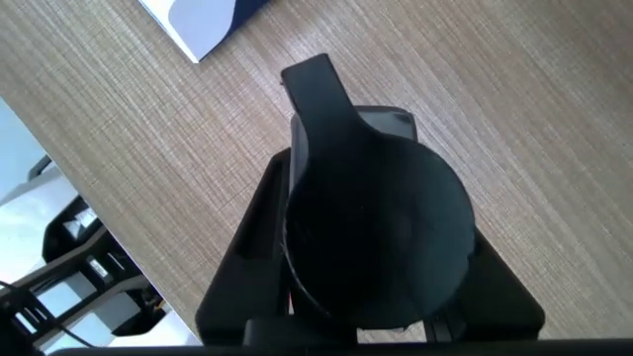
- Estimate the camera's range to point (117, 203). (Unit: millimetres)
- 192 millimetres
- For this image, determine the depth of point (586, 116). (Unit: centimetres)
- 18.5 centimetres
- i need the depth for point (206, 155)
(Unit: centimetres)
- 19.1 centimetres
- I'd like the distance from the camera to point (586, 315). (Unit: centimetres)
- 18.4 centimetres
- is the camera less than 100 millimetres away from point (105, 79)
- Nope
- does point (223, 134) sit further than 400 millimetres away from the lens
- Nope
